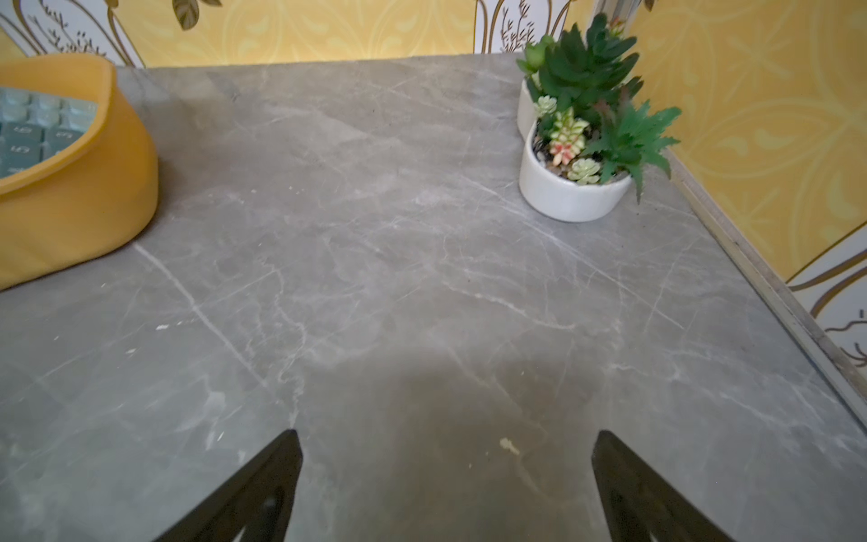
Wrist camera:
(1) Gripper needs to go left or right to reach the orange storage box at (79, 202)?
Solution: left
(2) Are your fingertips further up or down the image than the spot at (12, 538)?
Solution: up
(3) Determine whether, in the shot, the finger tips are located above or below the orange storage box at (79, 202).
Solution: below
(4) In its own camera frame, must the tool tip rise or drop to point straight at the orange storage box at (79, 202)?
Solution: up
